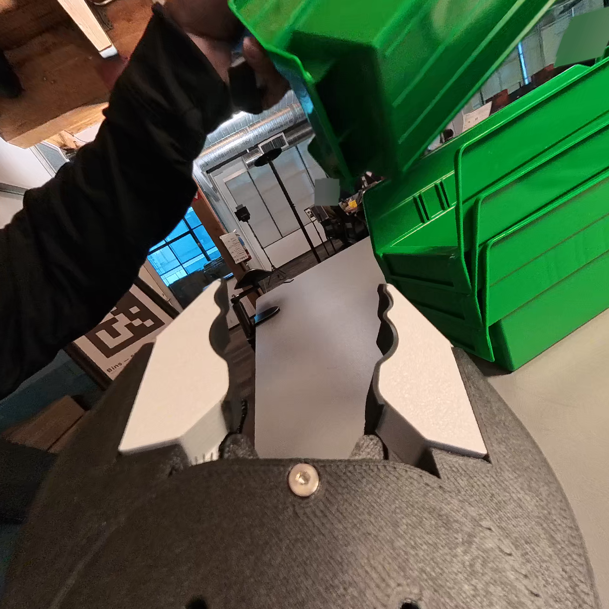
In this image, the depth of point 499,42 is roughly 13.1 cm.
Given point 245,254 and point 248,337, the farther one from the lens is point 245,254.
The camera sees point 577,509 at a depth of 11.0 cm.
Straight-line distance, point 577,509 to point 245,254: 286.6 cm.
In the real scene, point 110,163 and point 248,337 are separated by 44.8 cm, point to point.
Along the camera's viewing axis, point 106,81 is 242.7 cm out.
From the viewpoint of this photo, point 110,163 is 24.3 cm away.
